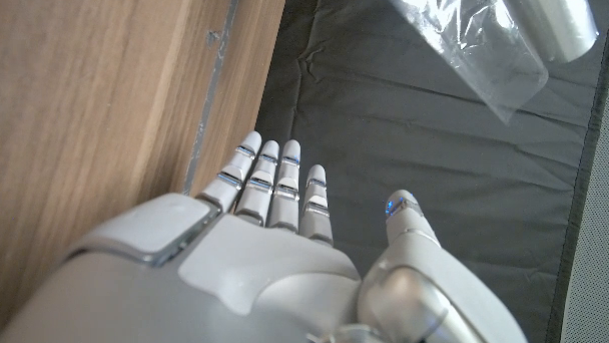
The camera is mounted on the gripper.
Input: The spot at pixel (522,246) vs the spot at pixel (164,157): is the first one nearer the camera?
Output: no
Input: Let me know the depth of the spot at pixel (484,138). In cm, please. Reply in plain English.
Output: Depth: 57.2 centimeters.
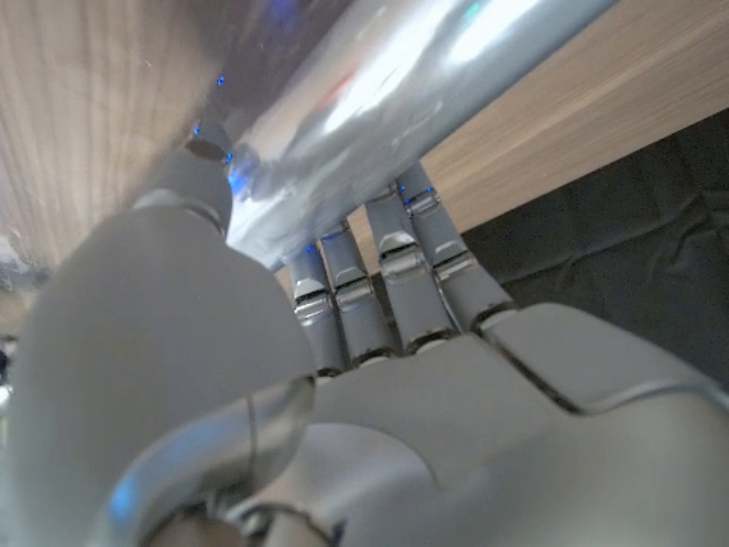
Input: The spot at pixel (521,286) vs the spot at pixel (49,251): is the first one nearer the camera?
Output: no
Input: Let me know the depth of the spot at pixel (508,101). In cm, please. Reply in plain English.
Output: Depth: 23.6 centimeters.
